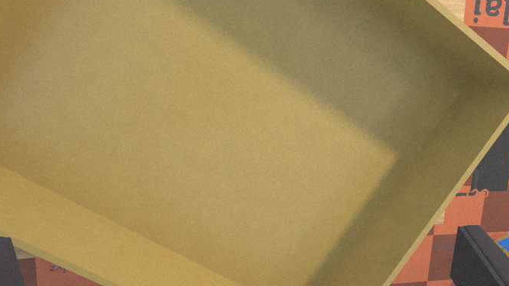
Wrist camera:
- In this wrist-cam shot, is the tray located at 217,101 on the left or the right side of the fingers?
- Left.
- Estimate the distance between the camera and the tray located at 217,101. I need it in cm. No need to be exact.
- Roughly 22cm.
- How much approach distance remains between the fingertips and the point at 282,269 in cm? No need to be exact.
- Roughly 13cm.
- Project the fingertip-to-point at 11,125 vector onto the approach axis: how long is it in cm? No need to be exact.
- Roughly 12cm.
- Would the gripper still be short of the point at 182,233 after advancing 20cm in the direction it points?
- No.
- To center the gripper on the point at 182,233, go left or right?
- Left.
